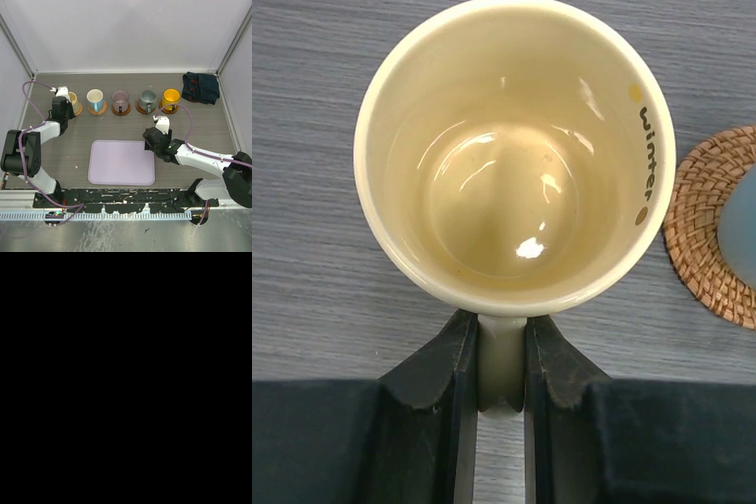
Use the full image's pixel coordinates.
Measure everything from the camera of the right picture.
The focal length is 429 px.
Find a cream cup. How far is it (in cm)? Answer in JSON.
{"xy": [515, 164], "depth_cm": 14.1}
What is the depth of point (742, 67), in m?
0.233
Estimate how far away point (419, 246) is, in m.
0.118
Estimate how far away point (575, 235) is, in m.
0.141
